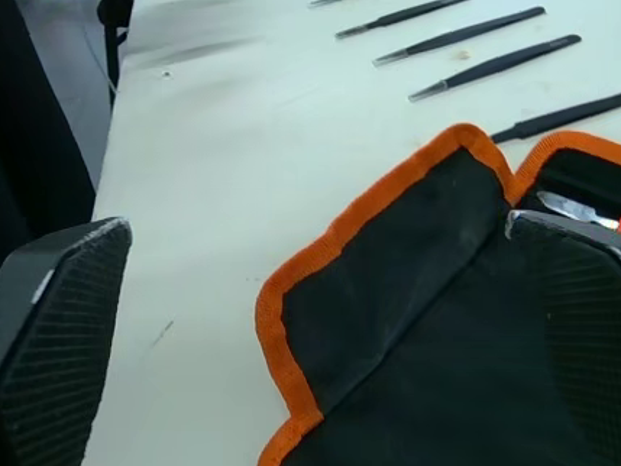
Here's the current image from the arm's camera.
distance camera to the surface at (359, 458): 7.9in.
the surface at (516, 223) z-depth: 4.2in.
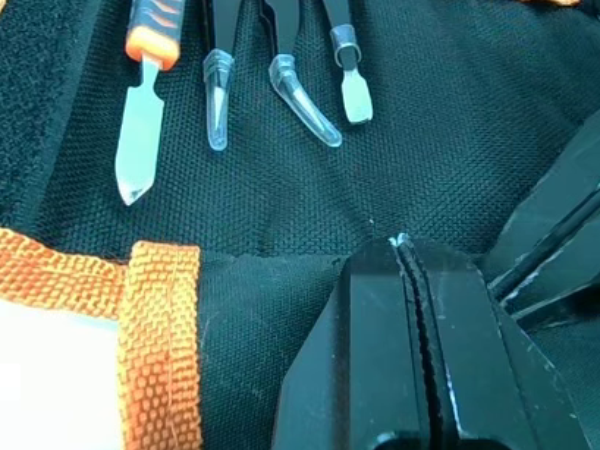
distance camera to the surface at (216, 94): 4.7in.
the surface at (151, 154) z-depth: 4.4in.
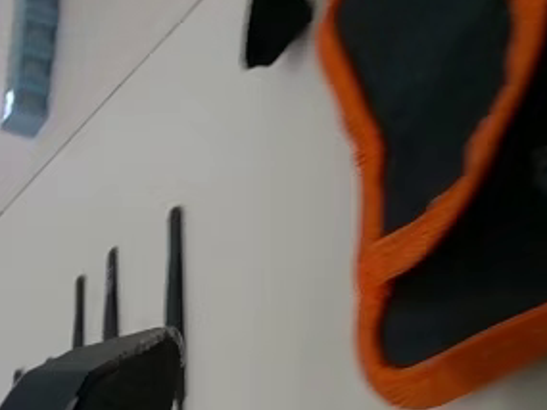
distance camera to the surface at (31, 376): 3.0in.
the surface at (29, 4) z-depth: 20.8in.
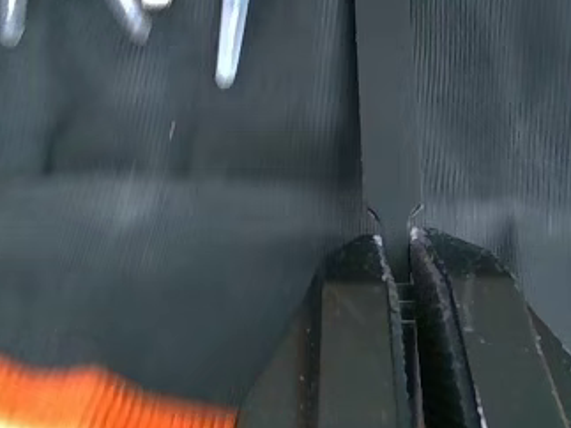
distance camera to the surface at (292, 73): 5.1in.
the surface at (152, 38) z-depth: 5.1in.
